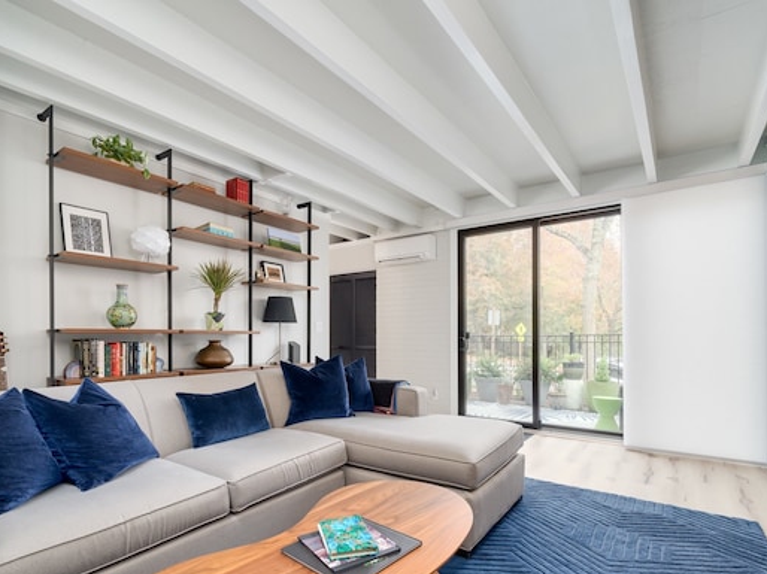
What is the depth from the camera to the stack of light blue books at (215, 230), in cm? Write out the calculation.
Edges: (197, 226), (235, 237)
Actual span across the line of sight ≈ 32.7 cm
Apparent span = √((235 - 197)² + (237 - 226)²) = 40 px
Focal length ≈ 440 px
Depth = focal length × actual span / apparent span = 440 × 32.7 / 40 = 359.7 cm
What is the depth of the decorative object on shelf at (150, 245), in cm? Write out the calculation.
Edges: (129, 242), (170, 242)
Actual span across the line of sight ≈ 29.4 cm
Apparent span = 170 - 129 = 41 px
Depth = focal length × actual span / apparent span = 440 × 29.4 / 41 = 315.5 cm
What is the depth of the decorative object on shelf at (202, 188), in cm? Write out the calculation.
Edges: (189, 183), (216, 191)
Actual span across the line of sight ≈ 21.9 cm
Apparent span = √((216 - 189)² + (191 - 183)²) = 28 px
Depth = focal length × actual span / apparent span = 440 × 21.9 / 28 = 344.1 cm
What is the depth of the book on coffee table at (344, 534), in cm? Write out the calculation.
Edges: (320, 535), (373, 535)
Actual span across the line of sight ≈ 16.5 cm
Apparent span = 373 - 320 = 53 px
Depth = focal length × actual span / apparent span = 440 × 16.5 / 53 = 137.0 cm
